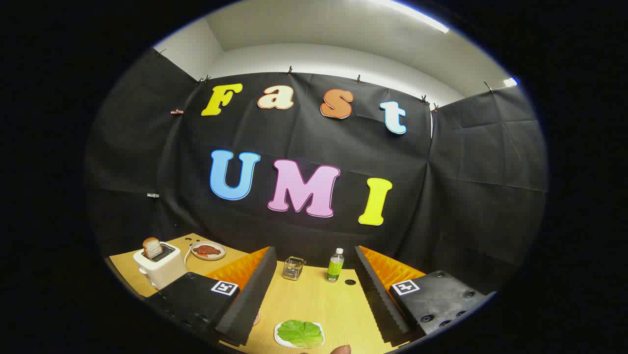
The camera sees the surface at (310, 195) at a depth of 0.813 meters.
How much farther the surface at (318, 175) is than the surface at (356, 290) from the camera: 0.282 meters.
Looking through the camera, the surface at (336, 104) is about 0.825 meters away.
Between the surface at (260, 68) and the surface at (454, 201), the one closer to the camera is the surface at (454, 201).
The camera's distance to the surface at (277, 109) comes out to 0.816 meters.
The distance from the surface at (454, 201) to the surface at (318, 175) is 0.808 meters.
